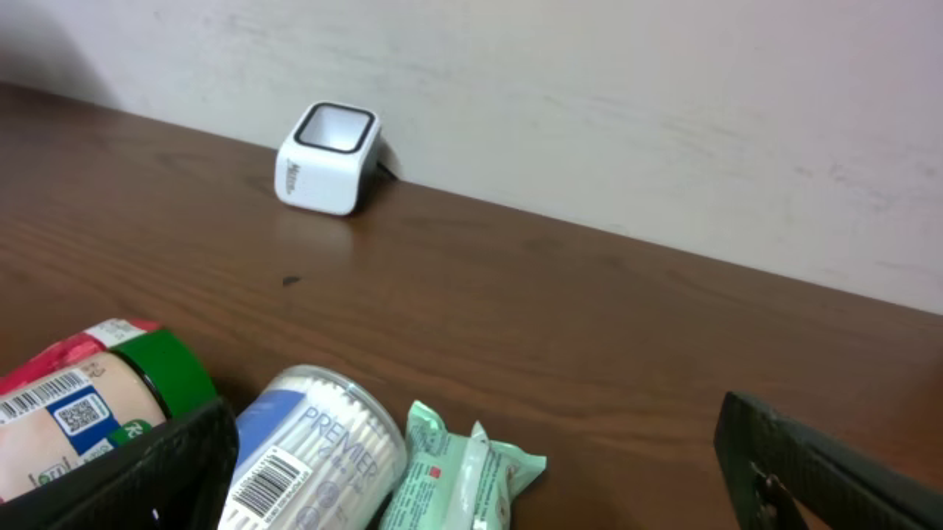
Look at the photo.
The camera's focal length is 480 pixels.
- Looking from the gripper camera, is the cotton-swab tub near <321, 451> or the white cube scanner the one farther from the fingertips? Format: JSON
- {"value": "white cube scanner"}
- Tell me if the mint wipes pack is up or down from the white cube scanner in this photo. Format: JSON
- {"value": "down"}
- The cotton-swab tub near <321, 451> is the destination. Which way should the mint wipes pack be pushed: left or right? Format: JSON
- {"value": "left"}
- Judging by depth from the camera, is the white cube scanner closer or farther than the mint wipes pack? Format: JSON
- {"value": "farther"}
